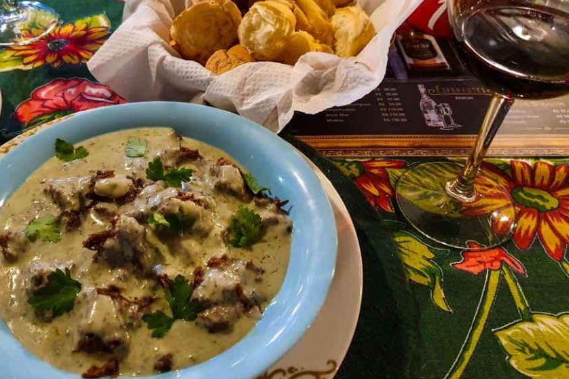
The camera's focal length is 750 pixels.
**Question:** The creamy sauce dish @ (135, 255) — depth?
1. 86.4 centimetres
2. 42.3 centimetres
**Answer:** 2

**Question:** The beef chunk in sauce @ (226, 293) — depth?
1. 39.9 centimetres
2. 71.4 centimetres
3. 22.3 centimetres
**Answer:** 1

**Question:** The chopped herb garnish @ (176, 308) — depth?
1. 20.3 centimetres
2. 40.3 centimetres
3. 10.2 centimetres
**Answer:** 2

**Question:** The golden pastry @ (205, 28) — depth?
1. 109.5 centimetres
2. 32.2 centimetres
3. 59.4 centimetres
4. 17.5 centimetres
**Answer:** 3

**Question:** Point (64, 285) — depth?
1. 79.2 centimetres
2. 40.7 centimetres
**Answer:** 2

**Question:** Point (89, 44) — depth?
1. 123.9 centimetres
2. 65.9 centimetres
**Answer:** 2

